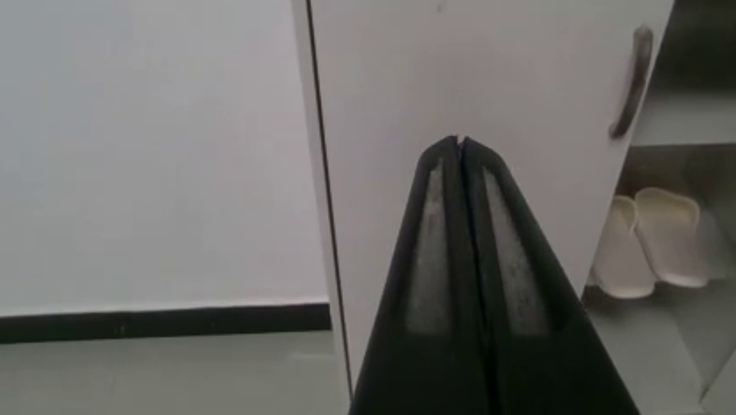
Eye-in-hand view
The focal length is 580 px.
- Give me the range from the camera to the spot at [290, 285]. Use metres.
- 0.956 m.
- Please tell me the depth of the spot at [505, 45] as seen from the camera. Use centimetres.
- 37.1 cm.
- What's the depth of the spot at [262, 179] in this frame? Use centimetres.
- 80.3 cm.
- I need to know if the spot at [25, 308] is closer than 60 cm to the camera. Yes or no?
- No.
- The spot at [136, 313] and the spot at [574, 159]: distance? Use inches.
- 31.1 in.
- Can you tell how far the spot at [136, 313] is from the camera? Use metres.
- 0.981 m.
